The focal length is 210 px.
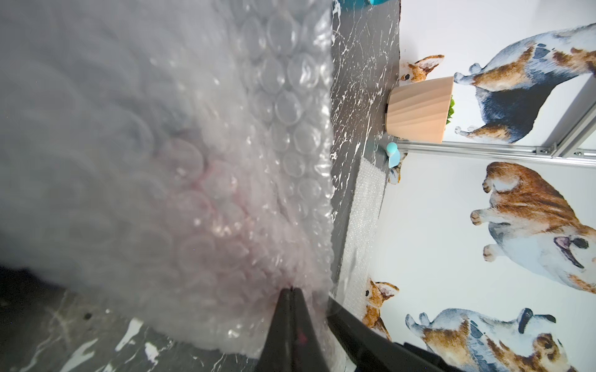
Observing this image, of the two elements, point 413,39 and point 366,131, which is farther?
point 413,39

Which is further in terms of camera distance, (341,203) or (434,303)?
(434,303)

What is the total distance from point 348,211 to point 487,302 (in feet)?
1.66

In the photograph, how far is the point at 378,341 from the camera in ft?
0.32

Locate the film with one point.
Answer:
[226,200]

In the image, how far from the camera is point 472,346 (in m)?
0.51

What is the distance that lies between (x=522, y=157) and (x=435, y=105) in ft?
1.62

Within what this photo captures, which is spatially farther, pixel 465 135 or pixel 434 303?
pixel 465 135

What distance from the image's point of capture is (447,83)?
42.7 centimetres

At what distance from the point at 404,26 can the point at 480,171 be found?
51.2cm

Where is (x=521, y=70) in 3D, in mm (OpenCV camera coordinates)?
(552, -250, 499)

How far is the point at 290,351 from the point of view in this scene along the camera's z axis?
0.207 ft

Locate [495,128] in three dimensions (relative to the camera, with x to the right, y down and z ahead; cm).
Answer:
(63.3, -15.3, 64.3)

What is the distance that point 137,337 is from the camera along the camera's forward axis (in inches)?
4.05

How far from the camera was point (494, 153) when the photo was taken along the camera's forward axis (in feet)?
2.25

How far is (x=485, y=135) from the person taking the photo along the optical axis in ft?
2.21

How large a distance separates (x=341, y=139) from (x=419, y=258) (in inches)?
21.93

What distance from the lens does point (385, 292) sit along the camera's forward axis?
0.64 metres
